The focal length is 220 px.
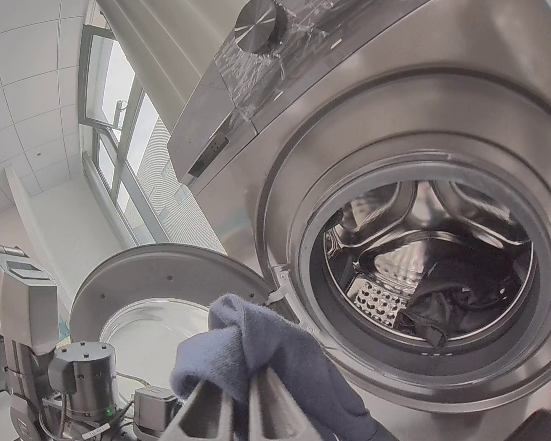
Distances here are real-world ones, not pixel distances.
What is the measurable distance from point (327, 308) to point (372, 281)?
304mm

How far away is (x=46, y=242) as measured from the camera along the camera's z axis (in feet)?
7.467

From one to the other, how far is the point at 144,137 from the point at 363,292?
2276mm

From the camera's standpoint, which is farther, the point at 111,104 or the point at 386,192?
the point at 111,104

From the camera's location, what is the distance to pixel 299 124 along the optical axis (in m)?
0.215

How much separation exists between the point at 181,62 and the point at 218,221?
0.989 meters

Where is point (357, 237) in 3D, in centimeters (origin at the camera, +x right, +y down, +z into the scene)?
(22.0, 4.3, 57.7)

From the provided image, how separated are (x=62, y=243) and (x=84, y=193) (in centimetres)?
102.4

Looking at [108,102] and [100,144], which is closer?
[108,102]

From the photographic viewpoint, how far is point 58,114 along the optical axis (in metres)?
1.750

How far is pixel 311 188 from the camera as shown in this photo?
0.251 m

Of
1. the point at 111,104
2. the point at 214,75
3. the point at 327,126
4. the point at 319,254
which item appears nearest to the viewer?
the point at 327,126

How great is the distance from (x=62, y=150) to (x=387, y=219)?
404.8 centimetres

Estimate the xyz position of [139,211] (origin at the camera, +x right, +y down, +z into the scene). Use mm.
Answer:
(-1662, -137, 2349)

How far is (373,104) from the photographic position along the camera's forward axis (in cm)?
17.2

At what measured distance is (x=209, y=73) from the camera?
0.245 meters

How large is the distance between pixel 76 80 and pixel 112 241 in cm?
258.0

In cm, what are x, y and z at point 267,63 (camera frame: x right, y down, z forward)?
(-0.2, -15.3, 18.9)

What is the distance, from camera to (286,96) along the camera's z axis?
0.670 feet

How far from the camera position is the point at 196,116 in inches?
11.32

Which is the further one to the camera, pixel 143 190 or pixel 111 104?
pixel 143 190

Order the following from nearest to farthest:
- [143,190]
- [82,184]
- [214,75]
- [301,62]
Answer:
[301,62] → [214,75] → [143,190] → [82,184]

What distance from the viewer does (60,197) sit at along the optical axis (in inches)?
105.69
